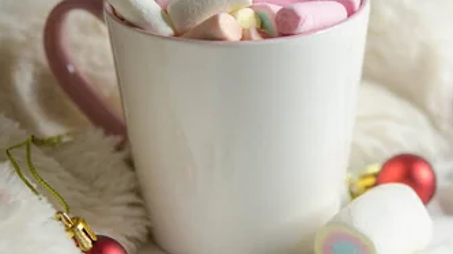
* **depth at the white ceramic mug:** 510 millimetres
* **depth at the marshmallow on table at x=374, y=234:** 516 millimetres
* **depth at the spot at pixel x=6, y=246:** 484 millimetres
